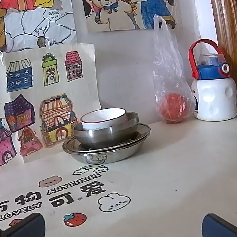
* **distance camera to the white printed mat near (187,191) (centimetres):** 28.9
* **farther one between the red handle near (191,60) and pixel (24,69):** red handle near (191,60)
